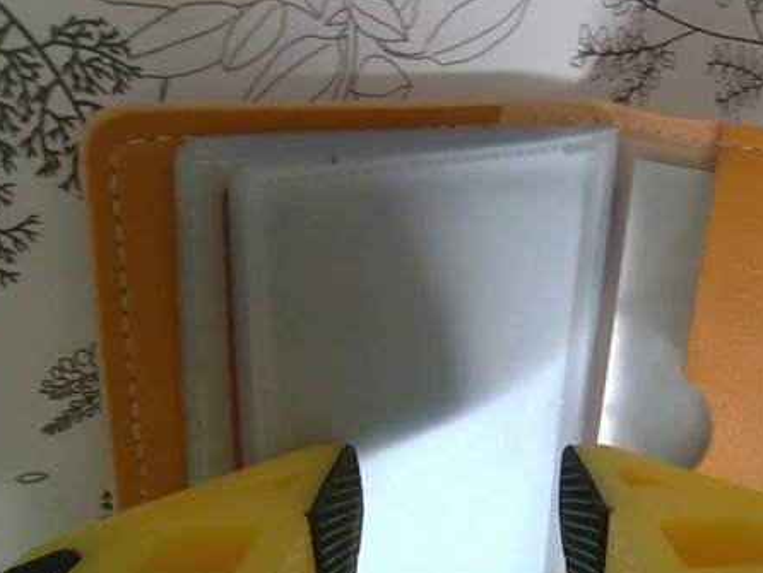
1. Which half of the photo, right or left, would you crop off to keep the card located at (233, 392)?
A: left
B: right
B
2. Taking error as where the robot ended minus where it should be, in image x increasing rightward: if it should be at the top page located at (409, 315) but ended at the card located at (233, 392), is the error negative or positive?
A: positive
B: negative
B
